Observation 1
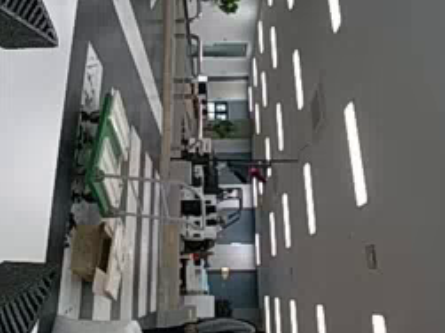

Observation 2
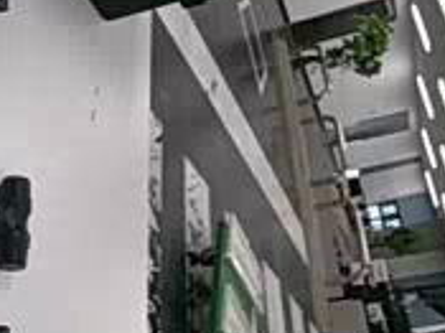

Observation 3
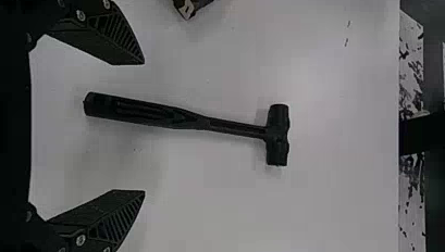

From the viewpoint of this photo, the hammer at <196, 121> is 0.23 meters away.
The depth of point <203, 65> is 0.26 meters.
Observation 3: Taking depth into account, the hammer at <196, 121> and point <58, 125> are 0.11 meters apart.
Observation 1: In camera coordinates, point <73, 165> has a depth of 2.70 meters.
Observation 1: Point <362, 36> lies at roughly 4.60 meters from the camera.
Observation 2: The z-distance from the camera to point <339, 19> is 10.41 meters.
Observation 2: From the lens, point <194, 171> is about 3.42 meters away.
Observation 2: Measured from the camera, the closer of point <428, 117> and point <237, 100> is point <237, 100>.
